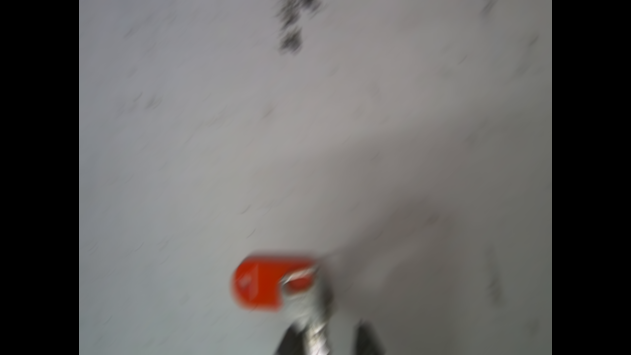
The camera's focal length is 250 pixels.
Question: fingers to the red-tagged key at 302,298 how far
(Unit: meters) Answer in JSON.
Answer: {"value_m": 0.024}

